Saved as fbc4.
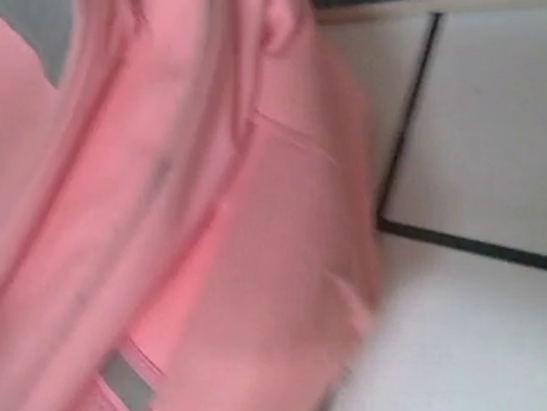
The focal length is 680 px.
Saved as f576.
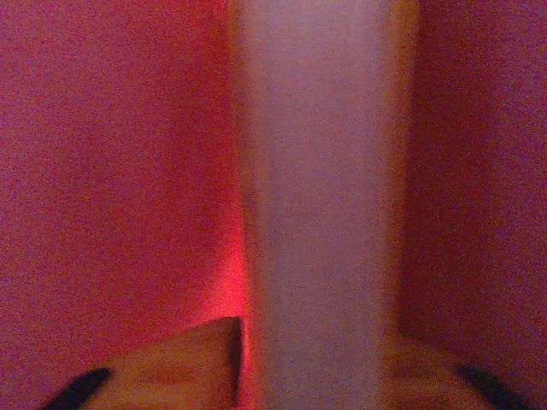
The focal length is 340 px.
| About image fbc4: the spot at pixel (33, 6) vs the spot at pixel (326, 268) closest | The spot at pixel (326, 268). |
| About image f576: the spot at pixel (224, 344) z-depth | 3.0 in. |
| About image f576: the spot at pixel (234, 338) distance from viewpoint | 3.4 in. |
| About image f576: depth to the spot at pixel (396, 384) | 2.2 in. |
